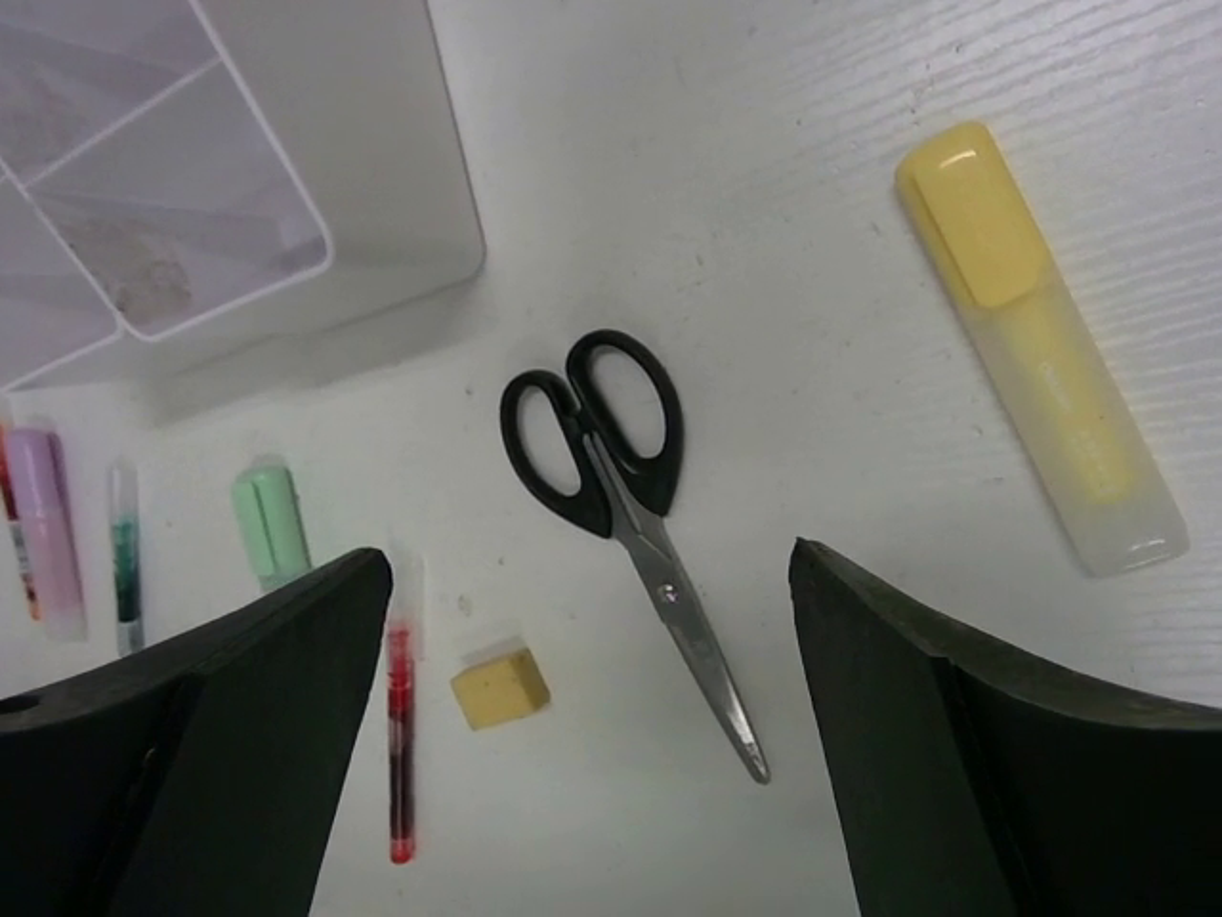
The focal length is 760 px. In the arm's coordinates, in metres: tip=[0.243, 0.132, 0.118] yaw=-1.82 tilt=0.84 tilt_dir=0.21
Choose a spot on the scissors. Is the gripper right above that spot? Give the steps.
Scissors: at (621, 516)
Going straight down, the gripper lands at: (738, 482)
Offset right in the picture ≈ -0.038 m
Offset up in the picture ≈ -0.013 m
Picture right, in the arm's axes = (cos(yaw), sin(yaw)) = (cos(-1.82), sin(-1.82)) = (-0.247, -0.969)
Picture up, in the arm's axes = (-sin(yaw), cos(yaw)) = (0.969, -0.247)
Move = offset right × picture right + offset up × picture up = -0.038 × (-0.247, -0.969) + (-0.013) × (0.969, -0.247) = (-0.003, 0.040) m
Target = tip + move = (0.243, 0.132) + (-0.003, 0.040) = (0.240, 0.172) m
Length of the move = √((-0.003)² + 0.040²) = 0.040 m
Lined up (within 0.02 m)? 0.040 ≥ 0.02, so no
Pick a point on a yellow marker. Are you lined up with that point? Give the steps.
Yellow marker: at (1033, 335)
Going straight down, the gripper lands at: (738, 482)
Offset right in the picture ≈ 0.079 m
Offset up in the picture ≈ 0.044 m
Picture right, in the arm's axes = (cos(yaw), sin(yaw)) = (cos(-1.82), sin(-1.82)) = (-0.247, -0.969)
Picture up, in the arm's axes = (-sin(yaw), cos(yaw)) = (0.969, -0.247)
Move = offset right × picture right + offset up × picture up = 0.079 × (-0.247, -0.969) + 0.044 × (0.969, -0.247) = (0.023, -0.087) m
Target = tip + move = (0.243, 0.132) + (0.023, -0.087) = (0.266, 0.045) m
Length of the move = √(0.023² + (-0.087)²) = 0.090 m
Lined up (within 0.02 m)? 0.090 ≥ 0.02, so no
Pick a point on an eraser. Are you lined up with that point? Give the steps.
Eraser: at (501, 688)
Going straight down, the gripper lands at: (738, 482)
Offset right in the picture ≈ -0.086 m
Offset up in the picture ≈ -0.081 m
Picture right, in the arm's axes = (cos(yaw), sin(yaw)) = (cos(-1.82), sin(-1.82)) = (-0.247, -0.969)
Picture up, in the arm's axes = (-sin(yaw), cos(yaw)) = (0.969, -0.247)
Move = offset right × picture right + offset up × picture up = -0.086 × (-0.247, -0.969) + (-0.081) × (0.969, -0.247) = (-0.057, 0.103) m
Target = tip + move = (0.243, 0.132) + (-0.057, 0.103) = (0.186, 0.235) m
Length of the move = √((-0.057)² + 0.103²) = 0.118 m
Lined up (within 0.02 m)? 0.118 ≥ 0.02, so no
